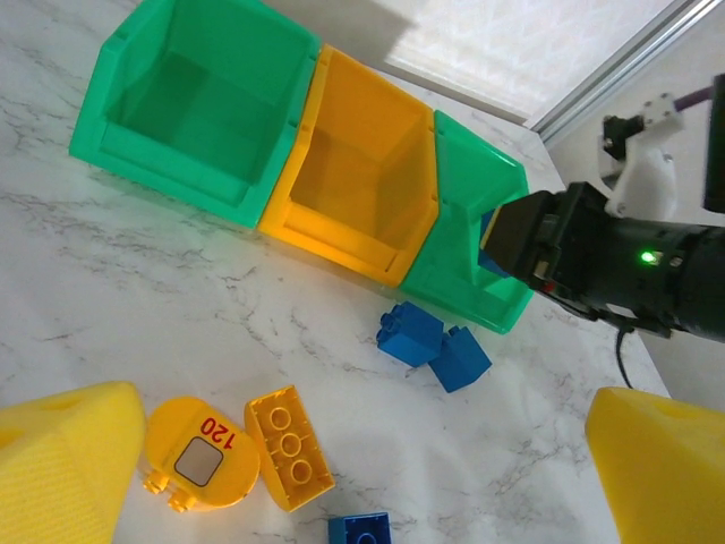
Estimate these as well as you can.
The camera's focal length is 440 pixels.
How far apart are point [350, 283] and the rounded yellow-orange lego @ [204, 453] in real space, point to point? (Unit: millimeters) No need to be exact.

about 182 mm

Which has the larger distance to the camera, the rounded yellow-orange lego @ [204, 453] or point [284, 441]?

point [284, 441]

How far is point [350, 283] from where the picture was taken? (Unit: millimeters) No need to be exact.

about 369 mm

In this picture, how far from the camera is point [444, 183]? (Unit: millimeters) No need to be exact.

about 366 mm

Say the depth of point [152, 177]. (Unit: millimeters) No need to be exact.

about 283 mm

